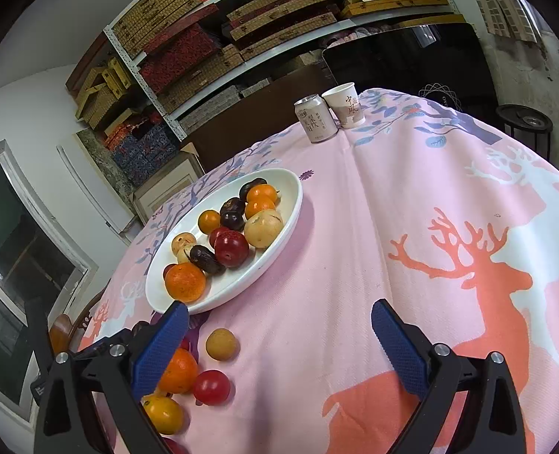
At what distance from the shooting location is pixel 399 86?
2.777ft

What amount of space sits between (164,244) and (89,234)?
125.0 cm

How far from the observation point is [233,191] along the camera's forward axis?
0.385m

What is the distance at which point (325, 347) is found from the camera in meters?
0.140

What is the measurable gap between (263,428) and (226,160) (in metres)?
1.275

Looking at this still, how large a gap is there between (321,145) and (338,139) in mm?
36

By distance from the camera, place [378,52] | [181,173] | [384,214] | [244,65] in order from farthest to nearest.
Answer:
[181,173]
[244,65]
[378,52]
[384,214]

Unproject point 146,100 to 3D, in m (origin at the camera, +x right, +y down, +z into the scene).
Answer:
(-1.057, -1.021, 1.391)

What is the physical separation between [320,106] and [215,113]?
3.227ft

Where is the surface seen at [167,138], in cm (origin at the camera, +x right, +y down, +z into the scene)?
(-72.4, -57.7, 127.7)

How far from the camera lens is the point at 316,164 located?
0.363 metres

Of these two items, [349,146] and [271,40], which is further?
[271,40]

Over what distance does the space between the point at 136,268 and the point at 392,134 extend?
0.569 metres

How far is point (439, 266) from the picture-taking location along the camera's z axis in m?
0.132

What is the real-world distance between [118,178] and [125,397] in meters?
1.819

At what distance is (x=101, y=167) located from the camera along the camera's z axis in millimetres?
1241

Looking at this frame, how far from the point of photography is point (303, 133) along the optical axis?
52.4 cm

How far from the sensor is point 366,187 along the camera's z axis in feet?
0.811

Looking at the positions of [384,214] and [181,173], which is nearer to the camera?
[384,214]

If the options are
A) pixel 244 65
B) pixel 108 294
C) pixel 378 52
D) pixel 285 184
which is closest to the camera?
pixel 285 184

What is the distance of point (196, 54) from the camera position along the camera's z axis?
844 mm

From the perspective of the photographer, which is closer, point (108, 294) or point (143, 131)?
point (108, 294)

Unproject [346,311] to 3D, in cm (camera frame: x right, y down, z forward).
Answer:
(4.9, 6.1, 15.3)
